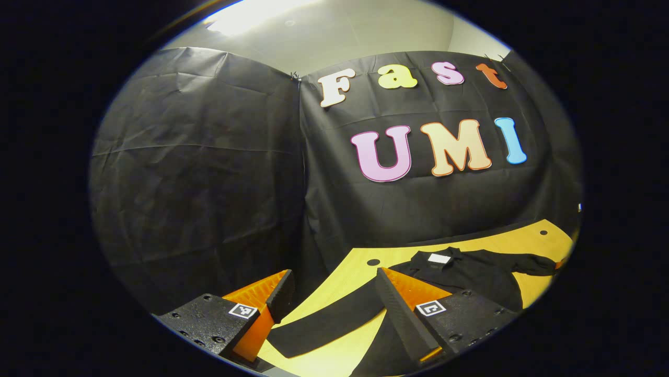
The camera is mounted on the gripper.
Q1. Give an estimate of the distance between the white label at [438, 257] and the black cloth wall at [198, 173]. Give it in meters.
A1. Around 0.88 meters.

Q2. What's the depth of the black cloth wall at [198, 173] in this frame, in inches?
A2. Around 16 inches.

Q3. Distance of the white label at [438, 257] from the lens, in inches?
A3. Around 18 inches.

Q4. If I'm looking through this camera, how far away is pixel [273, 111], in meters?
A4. Around 0.80 meters.

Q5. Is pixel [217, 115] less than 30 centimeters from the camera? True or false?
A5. False.

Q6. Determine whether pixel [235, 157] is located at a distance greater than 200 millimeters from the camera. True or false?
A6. True.

